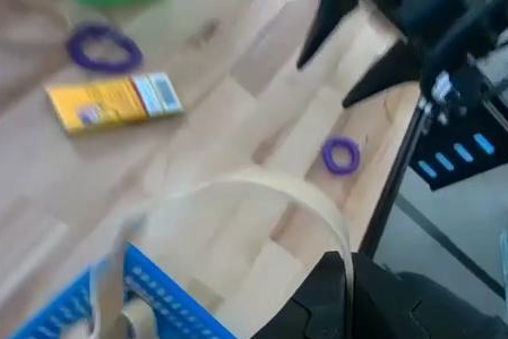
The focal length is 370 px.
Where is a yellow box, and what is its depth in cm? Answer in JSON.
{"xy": [137, 98], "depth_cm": 30.5}
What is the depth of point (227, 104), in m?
0.37
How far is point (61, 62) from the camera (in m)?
0.29
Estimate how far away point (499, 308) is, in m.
1.95
